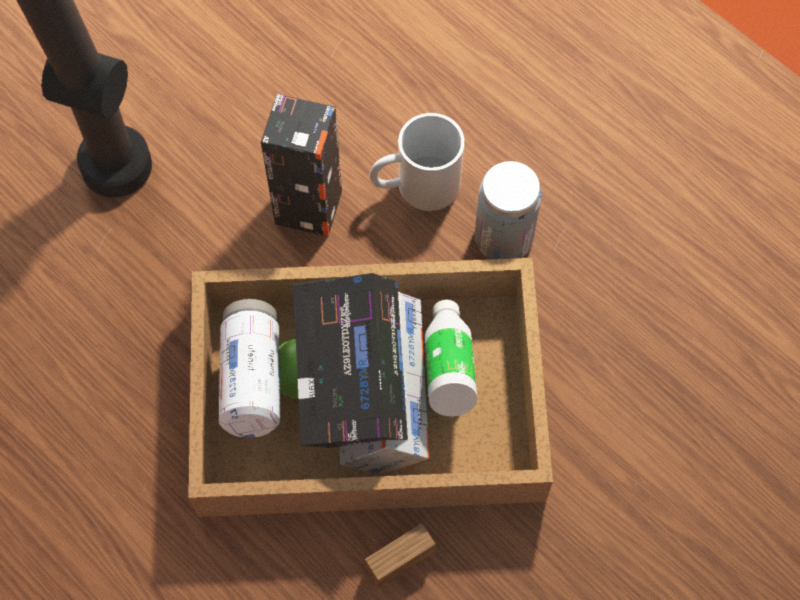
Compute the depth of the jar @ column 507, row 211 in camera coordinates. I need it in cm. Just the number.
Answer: 156
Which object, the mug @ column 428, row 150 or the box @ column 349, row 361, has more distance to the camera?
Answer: mug
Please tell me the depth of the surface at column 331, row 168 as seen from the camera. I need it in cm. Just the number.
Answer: 160
